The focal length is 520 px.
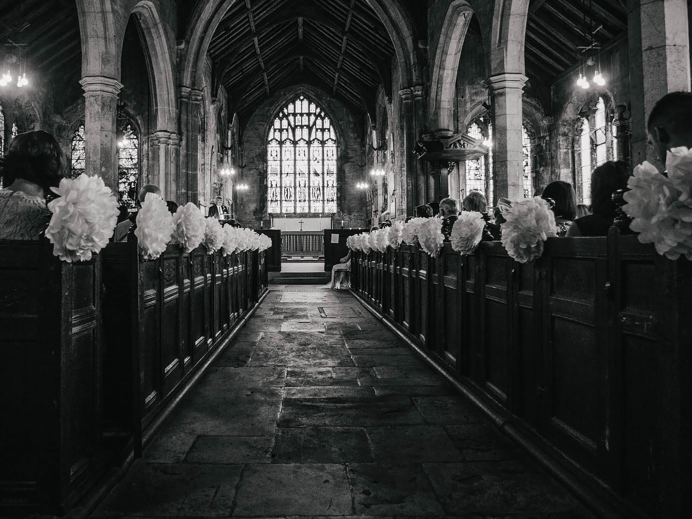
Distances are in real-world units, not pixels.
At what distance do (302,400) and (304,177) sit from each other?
19.1 meters

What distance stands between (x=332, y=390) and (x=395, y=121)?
12920 mm

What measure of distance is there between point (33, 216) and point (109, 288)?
0.53 metres

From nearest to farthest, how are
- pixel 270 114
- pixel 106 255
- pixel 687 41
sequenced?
pixel 106 255 < pixel 687 41 < pixel 270 114

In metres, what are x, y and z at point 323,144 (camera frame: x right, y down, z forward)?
(-0.95, -4.83, 21.67)

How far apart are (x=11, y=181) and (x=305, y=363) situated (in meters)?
2.56

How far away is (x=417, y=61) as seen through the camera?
11.2m

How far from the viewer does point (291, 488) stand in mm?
1964

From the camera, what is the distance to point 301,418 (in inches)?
109

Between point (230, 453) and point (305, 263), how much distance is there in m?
13.7

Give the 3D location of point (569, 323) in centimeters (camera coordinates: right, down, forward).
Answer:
(87, 25, 210)

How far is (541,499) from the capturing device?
1905 mm

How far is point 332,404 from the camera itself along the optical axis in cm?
302

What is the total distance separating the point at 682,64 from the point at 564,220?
5.98ft

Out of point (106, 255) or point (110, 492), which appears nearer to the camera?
point (110, 492)

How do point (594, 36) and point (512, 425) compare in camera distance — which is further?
point (594, 36)

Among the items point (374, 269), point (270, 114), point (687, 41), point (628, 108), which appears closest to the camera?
point (687, 41)

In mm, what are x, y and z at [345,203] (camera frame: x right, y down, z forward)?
(-36, -2299, 21433)

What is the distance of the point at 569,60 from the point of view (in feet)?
41.3

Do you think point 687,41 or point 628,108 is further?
point 628,108

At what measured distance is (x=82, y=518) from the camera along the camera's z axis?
1.68 m

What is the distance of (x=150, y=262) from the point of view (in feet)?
8.54

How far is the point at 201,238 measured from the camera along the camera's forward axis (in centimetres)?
339
